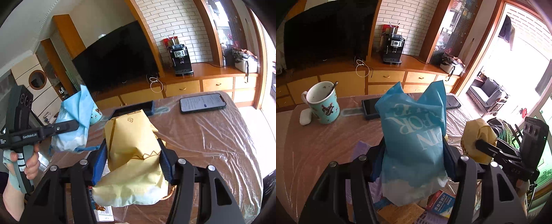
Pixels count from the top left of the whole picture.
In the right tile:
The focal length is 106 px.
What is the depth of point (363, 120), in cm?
26.1
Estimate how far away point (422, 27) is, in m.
1.250
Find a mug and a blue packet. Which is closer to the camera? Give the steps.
Mug: pixel (323, 103), depth: about 17.1 cm
Blue packet: pixel (412, 130), depth: about 8.9 cm
Compare the depths: 8.9 < 17.1
Answer: blue packet
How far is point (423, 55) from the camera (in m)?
1.515
